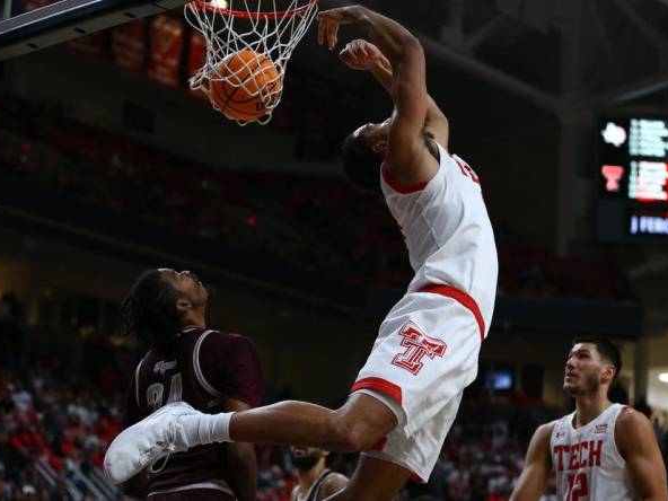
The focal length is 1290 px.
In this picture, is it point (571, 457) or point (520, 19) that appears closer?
point (571, 457)

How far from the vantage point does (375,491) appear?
5.04m

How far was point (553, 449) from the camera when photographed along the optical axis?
6.52 m

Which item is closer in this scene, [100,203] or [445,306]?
[445,306]

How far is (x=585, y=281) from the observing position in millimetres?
27202

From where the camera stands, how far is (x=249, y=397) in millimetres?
4943

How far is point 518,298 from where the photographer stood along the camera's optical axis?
87.6 ft

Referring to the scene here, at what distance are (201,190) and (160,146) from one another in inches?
159

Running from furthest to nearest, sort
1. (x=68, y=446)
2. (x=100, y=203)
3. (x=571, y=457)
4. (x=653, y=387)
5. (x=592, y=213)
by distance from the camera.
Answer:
(x=653, y=387)
(x=592, y=213)
(x=100, y=203)
(x=68, y=446)
(x=571, y=457)

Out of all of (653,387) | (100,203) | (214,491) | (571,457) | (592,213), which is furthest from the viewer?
(653,387)

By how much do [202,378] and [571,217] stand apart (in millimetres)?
24439

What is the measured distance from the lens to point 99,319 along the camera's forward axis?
26.9 metres

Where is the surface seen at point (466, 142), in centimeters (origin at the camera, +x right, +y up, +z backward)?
(323, 263, -3138)

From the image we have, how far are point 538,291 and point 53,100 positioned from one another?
437 inches

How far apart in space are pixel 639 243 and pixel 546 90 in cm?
486

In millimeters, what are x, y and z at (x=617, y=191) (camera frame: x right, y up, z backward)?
(5665, 1183, -25627)

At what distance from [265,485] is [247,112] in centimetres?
1233

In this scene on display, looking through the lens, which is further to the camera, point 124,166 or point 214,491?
point 124,166

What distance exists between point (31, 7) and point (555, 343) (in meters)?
23.3

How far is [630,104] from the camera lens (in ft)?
93.4

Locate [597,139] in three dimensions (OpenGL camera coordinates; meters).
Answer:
(5.34, 2.25, -26.04)

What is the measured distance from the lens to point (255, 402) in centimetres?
500

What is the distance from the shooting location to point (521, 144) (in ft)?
99.7
